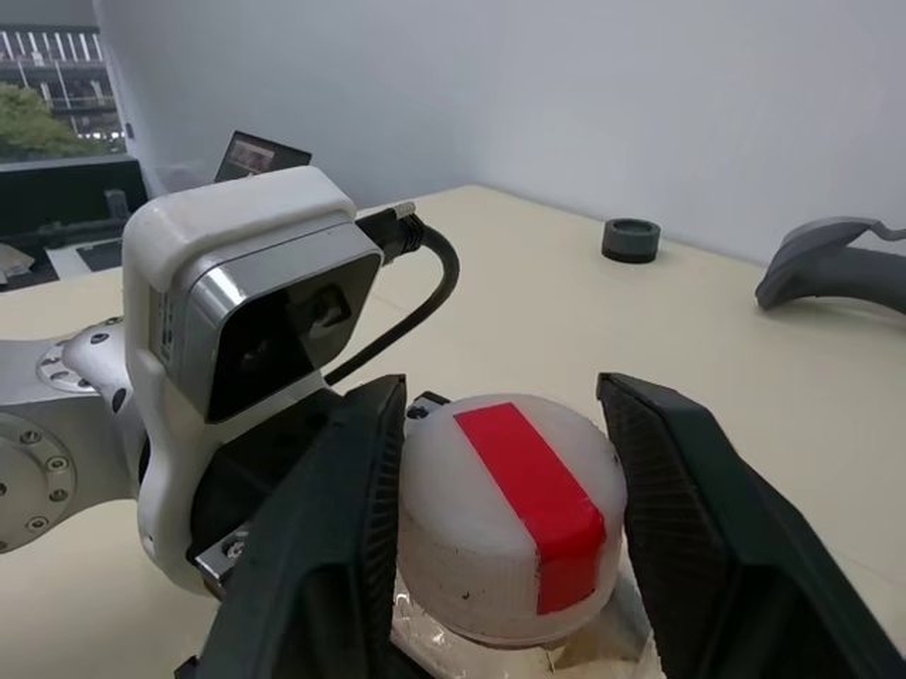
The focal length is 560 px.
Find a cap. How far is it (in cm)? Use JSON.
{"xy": [510, 512], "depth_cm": 8.0}
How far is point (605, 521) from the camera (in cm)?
8.2
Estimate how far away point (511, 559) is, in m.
0.078
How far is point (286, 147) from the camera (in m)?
0.882
